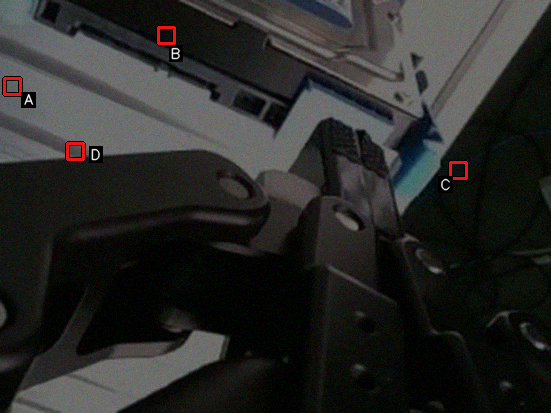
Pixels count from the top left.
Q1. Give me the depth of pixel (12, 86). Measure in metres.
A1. Approx. 0.373 meters

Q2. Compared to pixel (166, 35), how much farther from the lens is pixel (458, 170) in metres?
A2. Approx. 1.146 meters

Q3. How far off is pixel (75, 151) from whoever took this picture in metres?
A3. Approx. 0.393 meters

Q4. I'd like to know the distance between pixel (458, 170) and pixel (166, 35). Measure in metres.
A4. Approx. 1.199 meters

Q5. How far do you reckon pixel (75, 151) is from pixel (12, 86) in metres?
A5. Approx. 0.044 meters

